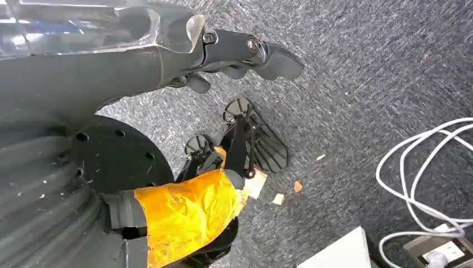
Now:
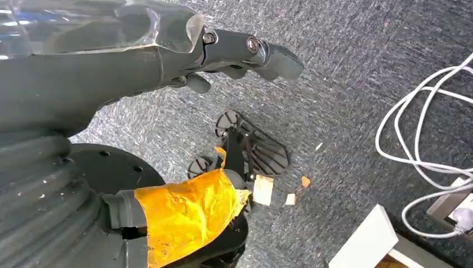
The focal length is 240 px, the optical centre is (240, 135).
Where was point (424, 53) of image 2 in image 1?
[453, 96]
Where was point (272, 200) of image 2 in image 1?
[260, 194]
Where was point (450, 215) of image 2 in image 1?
[424, 255]
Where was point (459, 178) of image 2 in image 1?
[444, 224]
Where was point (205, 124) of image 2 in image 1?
[214, 104]
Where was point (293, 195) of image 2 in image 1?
[281, 196]
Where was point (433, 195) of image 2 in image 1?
[414, 233]
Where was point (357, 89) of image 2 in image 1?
[375, 113]
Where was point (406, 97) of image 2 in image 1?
[421, 135]
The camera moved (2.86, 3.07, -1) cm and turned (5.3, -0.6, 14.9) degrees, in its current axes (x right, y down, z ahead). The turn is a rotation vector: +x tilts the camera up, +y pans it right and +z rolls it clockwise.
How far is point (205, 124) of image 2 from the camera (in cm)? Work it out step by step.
In image 1: (214, 104)
Lens distortion: small
Corrected for the turn = (214, 104) rotated by (-5.3, 0.6, -14.9) degrees = (212, 133)
Parallax in y = 133 - 124 = 9 px, too small to triangulate
Depth: about 81.5 cm
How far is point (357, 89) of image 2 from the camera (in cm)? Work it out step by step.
In image 1: (375, 113)
Lens distortion: small
Corrected for the turn = (375, 113) rotated by (-5.3, 0.6, -14.9) degrees = (370, 101)
Parallax in x = 370 - 357 = 13 px
Pixels from centre = 370 - 240 = 130 px
Depth = (focal length * move right - pixels from centre * move ahead) / parallax = (240 * 2.86 - 130 * (-1)) / 13 = (686.4 - (-130)) / 13 = 816.4 / 13 = 62.8 cm
